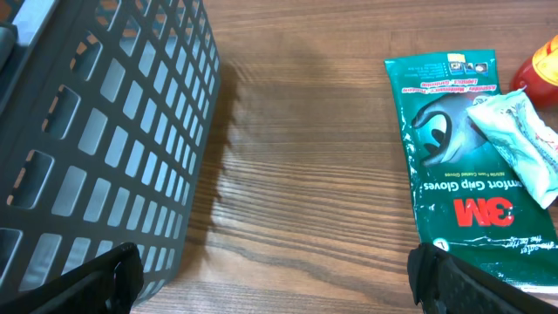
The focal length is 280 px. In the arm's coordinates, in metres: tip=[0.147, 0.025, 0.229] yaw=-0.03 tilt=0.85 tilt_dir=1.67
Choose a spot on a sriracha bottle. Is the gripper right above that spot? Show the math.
Sriracha bottle: pixel (535, 77)
Going straight down, the gripper lands at: (308, 268)
Gap right in the image ≈ 0.268 m
Gap up in the image ≈ 0.205 m
Image right, in the arm's axes = (cos(yaw), sin(yaw)) = (cos(-0.03), sin(-0.03)) = (1.000, -0.030)
Image up, in the arm's axes = (-sin(yaw), cos(yaw)) = (0.030, 1.000)
Move = gap right × image right + gap up × image up = 0.268 × (1.000, -0.030) + 0.205 × (0.030, 1.000) = (0.274, 0.197) m
Goal = tip + move = (0.147, 0.025) + (0.274, 0.197) = (0.421, 0.222) m
Distance to move = √(0.274² + 0.197²) = 0.337 m
Lined up (within 0.02 m)? 0.337 ≥ 0.02, so no
